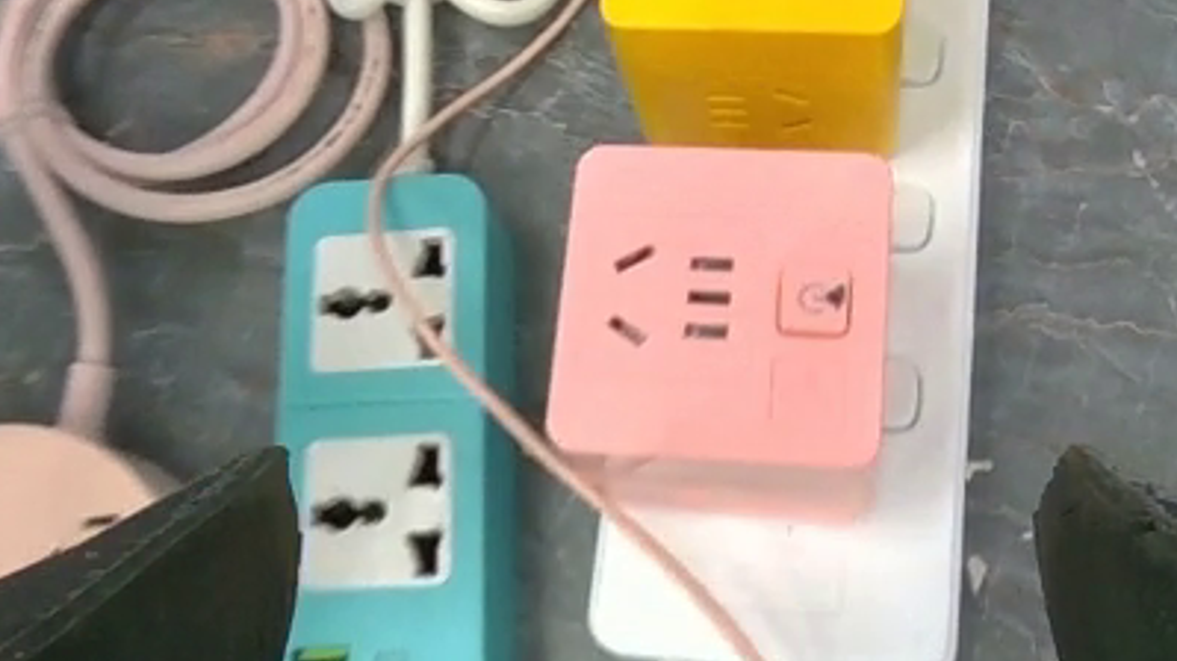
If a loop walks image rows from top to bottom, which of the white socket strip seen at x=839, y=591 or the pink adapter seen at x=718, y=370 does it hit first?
the pink adapter
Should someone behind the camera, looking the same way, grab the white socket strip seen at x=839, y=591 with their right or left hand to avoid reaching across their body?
right
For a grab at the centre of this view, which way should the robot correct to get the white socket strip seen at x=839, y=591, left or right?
right
